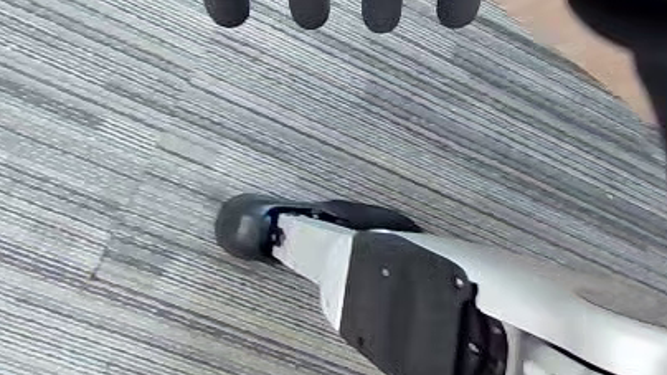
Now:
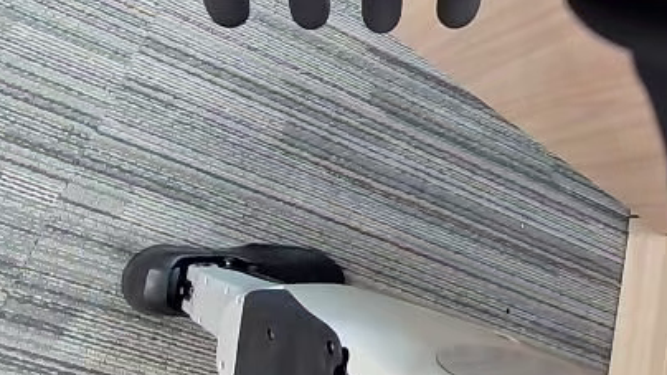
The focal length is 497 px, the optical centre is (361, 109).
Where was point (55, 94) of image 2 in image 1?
[150, 46]
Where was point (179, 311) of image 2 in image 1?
[270, 257]
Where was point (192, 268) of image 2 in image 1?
[283, 217]
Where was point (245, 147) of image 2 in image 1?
[328, 105]
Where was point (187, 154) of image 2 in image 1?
[272, 109]
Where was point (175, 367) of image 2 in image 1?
[264, 313]
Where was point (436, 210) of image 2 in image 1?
[519, 177]
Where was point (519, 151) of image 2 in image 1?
[609, 118]
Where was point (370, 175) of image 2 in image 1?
[452, 138]
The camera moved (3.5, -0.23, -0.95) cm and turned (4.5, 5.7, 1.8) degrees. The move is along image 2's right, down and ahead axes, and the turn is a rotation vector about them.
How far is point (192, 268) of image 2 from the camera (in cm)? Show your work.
Same point in image 1: (283, 217)
Lens distortion: small
Without the rotation = (283, 217) rotated by (-4.5, -5.7, -1.8) degrees = (233, 265)
Disparity in x = 233 - 192 = 41 px
Pixels from centre = 233 - 361 = -128 px
Depth = (focal length · move right - pixels from centre · move ahead) / disparity = (497 · 3.5 - (-128) · (-0.95)) / 41 = (1739.5 - 121.6) / 41 = 1617.9 / 41 = 39.5 cm
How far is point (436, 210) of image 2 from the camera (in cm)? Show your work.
Same point in image 1: (519, 177)
Lens distortion: small
Without the rotation = (519, 177) rotated by (-4.5, -5.7, -1.8) degrees = (470, 211)
Disparity in x = 470 - 436 = 34 px
Pixels from centre = 470 - 361 = 109 px
Depth = (focal length · move right - pixels from centre · move ahead) / disparity = (497 · 3.5 - 109 · (-0.95)) / 34 = (1739.5 - (-103.55)) / 34 = 1843.05 / 34 = 54.2 cm
